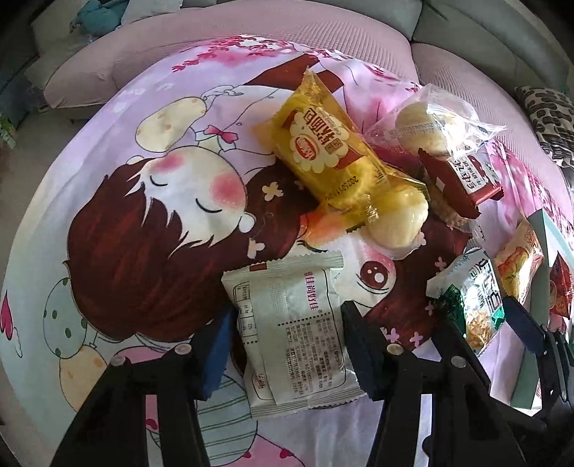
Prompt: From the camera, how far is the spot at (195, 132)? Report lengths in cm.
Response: 15.4 cm

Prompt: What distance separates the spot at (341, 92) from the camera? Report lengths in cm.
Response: 18.6 cm

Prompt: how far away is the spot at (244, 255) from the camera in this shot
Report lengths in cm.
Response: 13.0 cm

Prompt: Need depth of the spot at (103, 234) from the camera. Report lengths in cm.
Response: 12.1 cm

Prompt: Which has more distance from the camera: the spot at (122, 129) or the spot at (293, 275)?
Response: The spot at (122, 129)

